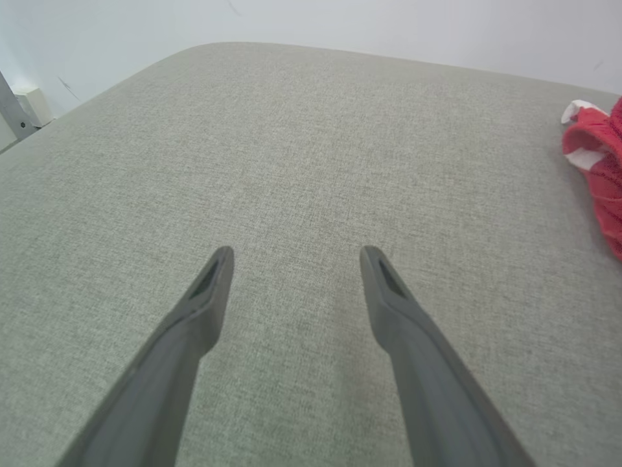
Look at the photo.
A string stretched from pixel [142, 144] to pixel [156, 288] would measure 12.9 cm.
Pixel [601, 434] lies at a distance from pixel [395, 245] of about 11.3 cm.
Pixel [156, 288] appears at a camera distance of 15.2 cm.
As the crow flies, pixel [52, 333] to pixel [581, 26] is 70.8 cm.
Pixel [601, 434] has a depth from the camera of 11.9 cm.
